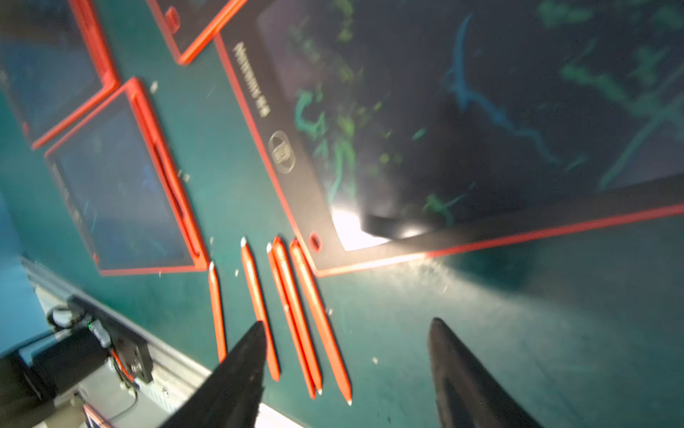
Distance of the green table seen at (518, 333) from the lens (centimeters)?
Depth: 11 centimeters.
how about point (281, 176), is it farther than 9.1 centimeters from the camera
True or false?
true
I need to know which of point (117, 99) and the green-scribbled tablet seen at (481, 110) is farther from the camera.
My answer is point (117, 99).
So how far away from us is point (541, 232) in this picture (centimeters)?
Approximately 10 centimeters.
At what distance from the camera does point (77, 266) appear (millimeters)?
About 343 millimeters from the camera.
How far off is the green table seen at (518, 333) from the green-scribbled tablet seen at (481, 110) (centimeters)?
Around 10 centimeters, point to point.
